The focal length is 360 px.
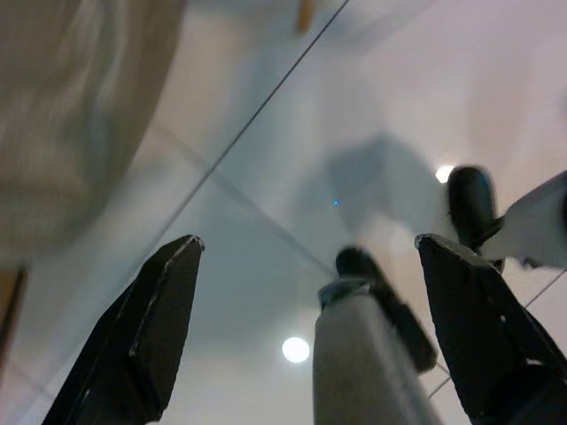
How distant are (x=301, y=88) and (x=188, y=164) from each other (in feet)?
0.791

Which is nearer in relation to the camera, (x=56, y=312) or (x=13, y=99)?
(x=13, y=99)

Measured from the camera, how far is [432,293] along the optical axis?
10.4 cm

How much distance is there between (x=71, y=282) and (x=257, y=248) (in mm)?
413

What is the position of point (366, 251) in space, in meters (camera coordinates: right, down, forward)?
(0.133, 0.067, 0.602)

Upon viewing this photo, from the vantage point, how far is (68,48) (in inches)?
14.23

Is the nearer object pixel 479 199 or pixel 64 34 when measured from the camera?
pixel 64 34

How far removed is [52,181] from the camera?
41.8 cm

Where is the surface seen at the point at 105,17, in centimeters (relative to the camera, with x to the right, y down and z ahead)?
(-18.6, -20.0, 36.9)

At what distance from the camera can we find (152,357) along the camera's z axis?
7.4 cm

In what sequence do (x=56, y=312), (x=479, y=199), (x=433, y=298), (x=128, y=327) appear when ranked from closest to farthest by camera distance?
(x=128, y=327), (x=433, y=298), (x=479, y=199), (x=56, y=312)

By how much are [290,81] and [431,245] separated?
58.0cm

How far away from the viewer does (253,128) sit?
63.8cm

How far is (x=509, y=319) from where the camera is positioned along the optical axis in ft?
0.235

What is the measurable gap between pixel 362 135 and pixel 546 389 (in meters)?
0.584

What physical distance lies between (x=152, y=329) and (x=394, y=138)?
60.3cm

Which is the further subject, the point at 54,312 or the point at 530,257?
the point at 54,312

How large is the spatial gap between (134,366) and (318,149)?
58.5cm

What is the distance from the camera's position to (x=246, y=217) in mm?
640

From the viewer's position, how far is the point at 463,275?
0.086m

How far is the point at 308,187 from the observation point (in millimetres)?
634

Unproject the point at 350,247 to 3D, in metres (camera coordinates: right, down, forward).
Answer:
(0.109, 0.062, 0.621)

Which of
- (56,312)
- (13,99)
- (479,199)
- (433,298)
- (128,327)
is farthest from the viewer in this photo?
(56,312)
